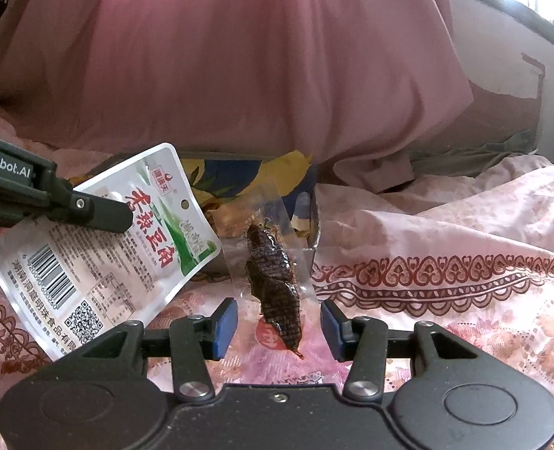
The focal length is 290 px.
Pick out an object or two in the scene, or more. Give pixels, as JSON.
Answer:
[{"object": "clear-wrapped dark brown snack", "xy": [276, 279]}]

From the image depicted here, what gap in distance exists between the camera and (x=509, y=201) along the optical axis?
11.99 inches

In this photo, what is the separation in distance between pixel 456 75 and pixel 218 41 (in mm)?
495

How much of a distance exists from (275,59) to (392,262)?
430 mm

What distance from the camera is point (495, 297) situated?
0.224 metres

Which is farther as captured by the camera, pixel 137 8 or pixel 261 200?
pixel 137 8

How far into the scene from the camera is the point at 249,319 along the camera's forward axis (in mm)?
227

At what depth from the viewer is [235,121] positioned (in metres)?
0.565

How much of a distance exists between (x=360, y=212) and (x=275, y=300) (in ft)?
0.607

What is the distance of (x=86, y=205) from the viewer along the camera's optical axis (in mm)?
118

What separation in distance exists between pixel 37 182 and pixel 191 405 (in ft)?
0.351

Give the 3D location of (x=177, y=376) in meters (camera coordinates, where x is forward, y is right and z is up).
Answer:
(0.059, -0.024, -0.036)

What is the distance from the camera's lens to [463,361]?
0.192ft

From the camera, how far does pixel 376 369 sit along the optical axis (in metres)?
0.063

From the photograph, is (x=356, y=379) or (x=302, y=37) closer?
(x=356, y=379)

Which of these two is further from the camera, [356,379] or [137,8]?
[137,8]

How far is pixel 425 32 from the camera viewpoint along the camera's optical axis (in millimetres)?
376

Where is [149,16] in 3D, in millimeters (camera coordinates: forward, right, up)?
(505, -304, 502)
